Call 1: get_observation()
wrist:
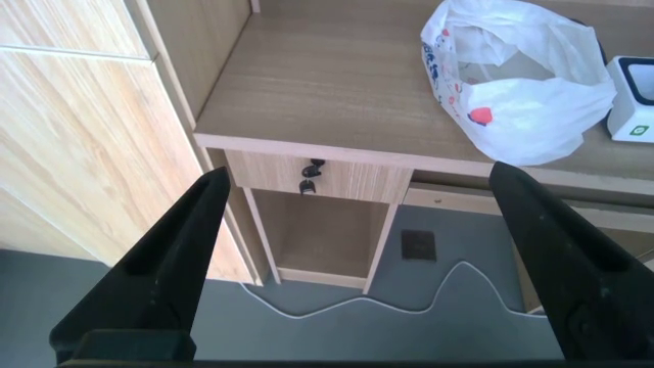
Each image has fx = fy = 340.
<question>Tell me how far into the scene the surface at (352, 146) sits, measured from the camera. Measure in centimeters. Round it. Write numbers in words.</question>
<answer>forty-four centimetres</answer>
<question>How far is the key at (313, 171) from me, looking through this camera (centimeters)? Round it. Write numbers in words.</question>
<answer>forty-eight centimetres</answer>
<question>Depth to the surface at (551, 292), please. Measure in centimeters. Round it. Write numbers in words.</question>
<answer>nine centimetres</answer>
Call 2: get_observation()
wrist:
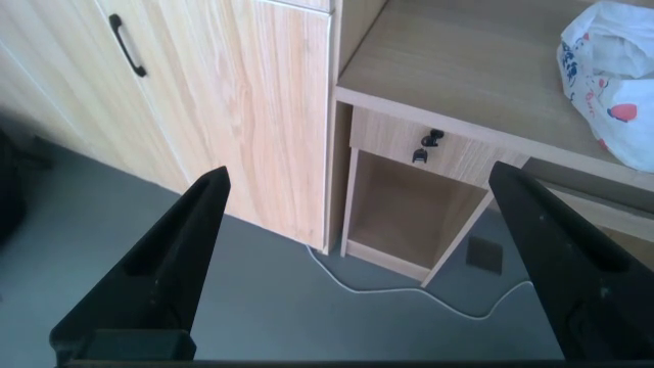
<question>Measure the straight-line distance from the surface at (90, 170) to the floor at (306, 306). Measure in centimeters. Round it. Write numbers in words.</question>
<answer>eighty-seven centimetres</answer>
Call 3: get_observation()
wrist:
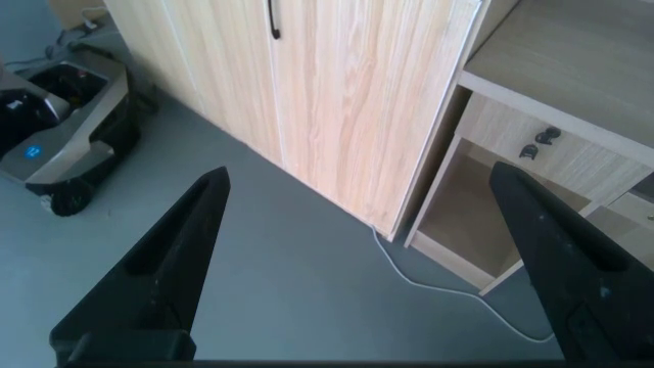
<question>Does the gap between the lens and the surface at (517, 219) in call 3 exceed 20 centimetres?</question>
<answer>no</answer>
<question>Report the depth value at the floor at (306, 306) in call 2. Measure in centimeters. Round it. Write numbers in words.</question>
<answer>ninety-six centimetres</answer>
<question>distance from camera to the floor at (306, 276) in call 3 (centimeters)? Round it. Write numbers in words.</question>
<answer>one hundred centimetres</answer>
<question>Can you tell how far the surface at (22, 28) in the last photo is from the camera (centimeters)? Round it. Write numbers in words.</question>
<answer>one hundred fifty-two centimetres</answer>
